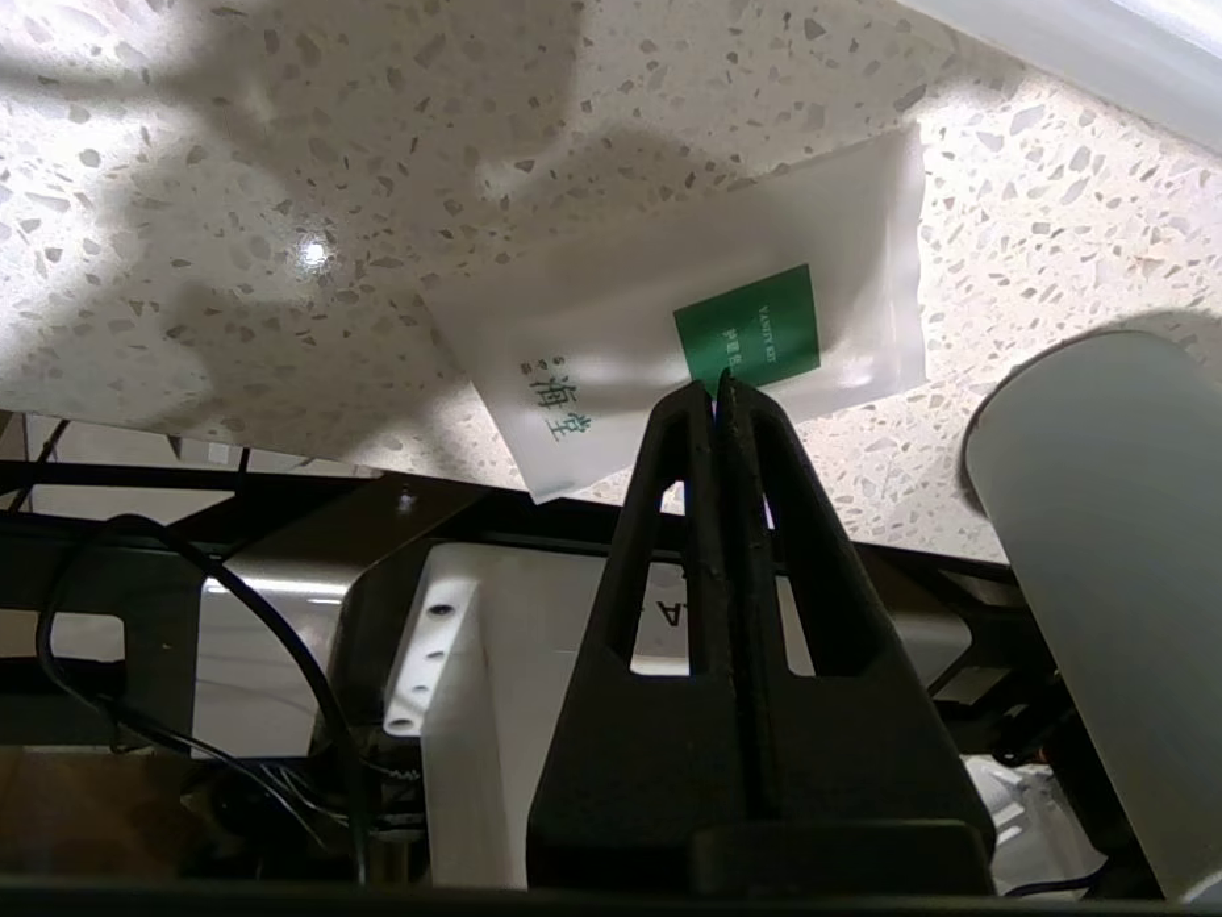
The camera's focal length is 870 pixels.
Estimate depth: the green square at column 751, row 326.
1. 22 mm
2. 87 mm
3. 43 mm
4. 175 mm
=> 4. 175 mm
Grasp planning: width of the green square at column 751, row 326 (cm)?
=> 2.8 cm
